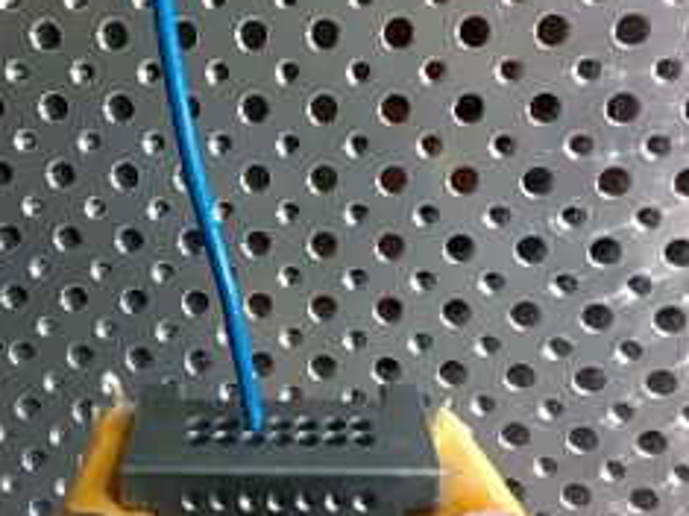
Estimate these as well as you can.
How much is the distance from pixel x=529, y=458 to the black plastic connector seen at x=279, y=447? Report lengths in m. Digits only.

0.185

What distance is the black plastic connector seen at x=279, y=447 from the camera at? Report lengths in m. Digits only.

0.114

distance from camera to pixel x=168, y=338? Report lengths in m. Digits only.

0.279

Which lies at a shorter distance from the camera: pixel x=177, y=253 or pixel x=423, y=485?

pixel x=423, y=485

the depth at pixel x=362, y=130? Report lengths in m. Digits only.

0.255

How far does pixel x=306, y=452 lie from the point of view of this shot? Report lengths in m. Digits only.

0.112

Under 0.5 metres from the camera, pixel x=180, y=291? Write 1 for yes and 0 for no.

1

